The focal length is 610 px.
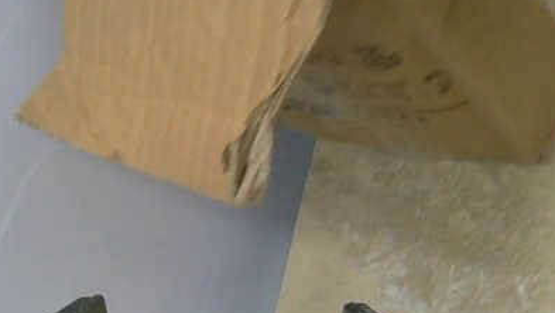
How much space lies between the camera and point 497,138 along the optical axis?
0.708 ft

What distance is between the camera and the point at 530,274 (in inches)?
8.64

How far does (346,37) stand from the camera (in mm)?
172

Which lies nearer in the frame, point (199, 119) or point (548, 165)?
point (199, 119)

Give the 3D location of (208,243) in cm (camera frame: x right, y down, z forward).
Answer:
(-3.3, 4.1, 28.2)

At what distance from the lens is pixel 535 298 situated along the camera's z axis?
0.707 feet

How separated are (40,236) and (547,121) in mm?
189

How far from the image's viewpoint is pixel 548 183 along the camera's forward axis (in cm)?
22.8

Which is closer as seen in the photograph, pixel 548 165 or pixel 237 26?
pixel 237 26

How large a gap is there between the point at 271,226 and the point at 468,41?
15.6 cm

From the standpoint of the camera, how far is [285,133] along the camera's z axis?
0.31 meters

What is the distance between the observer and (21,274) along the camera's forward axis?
8.70 inches

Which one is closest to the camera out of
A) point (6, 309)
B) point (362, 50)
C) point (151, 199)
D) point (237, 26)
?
point (237, 26)

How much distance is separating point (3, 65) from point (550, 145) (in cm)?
20.0

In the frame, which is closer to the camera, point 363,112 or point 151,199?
point 363,112

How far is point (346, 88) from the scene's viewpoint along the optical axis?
20.9 centimetres

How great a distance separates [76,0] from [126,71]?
3.6 cm

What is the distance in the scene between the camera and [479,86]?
0.602 ft

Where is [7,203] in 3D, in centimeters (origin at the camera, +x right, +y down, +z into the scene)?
(-9.9, 1.7, 21.8)

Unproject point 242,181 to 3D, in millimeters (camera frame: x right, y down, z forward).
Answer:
(-8, 6, 136)

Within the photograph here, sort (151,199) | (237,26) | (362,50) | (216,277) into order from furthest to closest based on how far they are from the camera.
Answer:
(216,277) → (151,199) → (362,50) → (237,26)

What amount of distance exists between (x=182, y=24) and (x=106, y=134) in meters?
0.04

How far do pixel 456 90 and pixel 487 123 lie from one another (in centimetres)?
2.6
